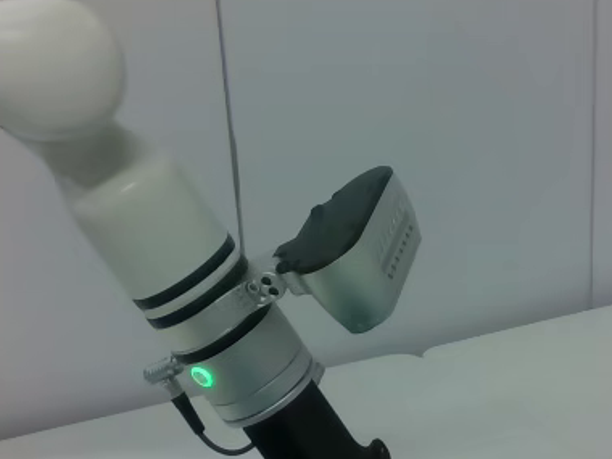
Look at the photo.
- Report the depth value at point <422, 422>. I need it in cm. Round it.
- 79 centimeters.
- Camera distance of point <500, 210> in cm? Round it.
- 95 centimeters.
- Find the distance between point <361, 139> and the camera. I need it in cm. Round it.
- 88 centimeters.
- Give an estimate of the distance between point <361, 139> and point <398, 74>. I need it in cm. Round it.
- 7 centimeters.
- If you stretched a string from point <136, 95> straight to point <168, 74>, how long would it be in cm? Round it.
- 3 centimeters.
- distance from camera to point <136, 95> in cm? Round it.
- 80 centimeters.
